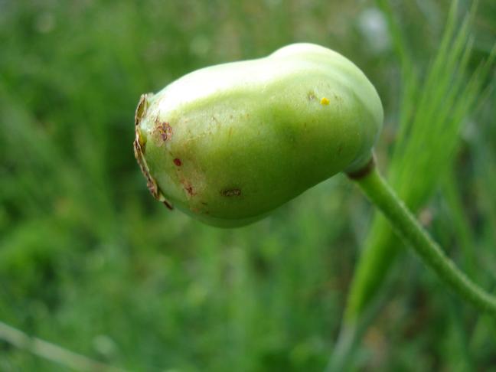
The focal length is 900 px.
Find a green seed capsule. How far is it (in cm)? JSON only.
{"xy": [256, 133], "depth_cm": 5.9}
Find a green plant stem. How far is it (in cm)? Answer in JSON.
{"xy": [422, 240], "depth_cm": 7.1}
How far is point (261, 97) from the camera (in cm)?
6.0
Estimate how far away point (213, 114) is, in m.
0.059
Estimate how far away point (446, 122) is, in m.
0.079
